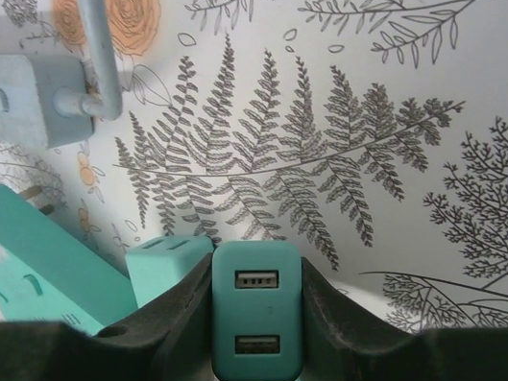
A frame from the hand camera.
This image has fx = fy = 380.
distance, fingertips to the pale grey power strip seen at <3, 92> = 15.3 cm.
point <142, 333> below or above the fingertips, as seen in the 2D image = Below.
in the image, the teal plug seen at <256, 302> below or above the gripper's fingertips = Below.
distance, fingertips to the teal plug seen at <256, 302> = 3.8 cm.
